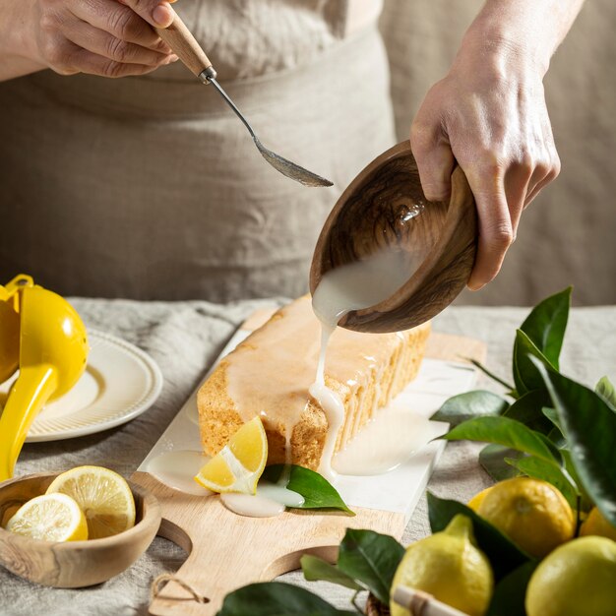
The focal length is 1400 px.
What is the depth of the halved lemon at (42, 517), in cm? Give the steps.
Edges: (5, 526), (87, 526)
Real span: about 5.6 cm
Span in pixels = 87 - 5 = 82 px
Depth = focal length * real span / span in pixels = 1400 * 5.6 / 82 = 95.6 cm
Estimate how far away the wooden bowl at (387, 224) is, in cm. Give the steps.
Edges: (404, 141), (403, 331)
Real span: about 15.2 cm
Span in pixels = sqrt((404 - 403)^2 + (331 - 141)^2) = 190 px
Depth = focal length * real span / span in pixels = 1400 * 15.2 / 190 = 112.0 cm
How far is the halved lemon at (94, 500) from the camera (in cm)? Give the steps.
Edges: (70, 469), (126, 530)
Real span: about 5.9 cm
Span in pixels = sqrt((126 - 70)^2 + (530 - 469)^2) = 83 px
Depth = focal length * real span / span in pixels = 1400 * 5.9 / 83 = 99.5 cm
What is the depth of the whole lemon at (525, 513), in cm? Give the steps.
Edges: (496, 483), (567, 541)
Real span: about 5.6 cm
Span in pixels = sqrt((567 - 496)^2 + (541 - 483)^2) = 92 px
Depth = focal length * real span / span in pixels = 1400 * 5.6 / 92 = 85.2 cm
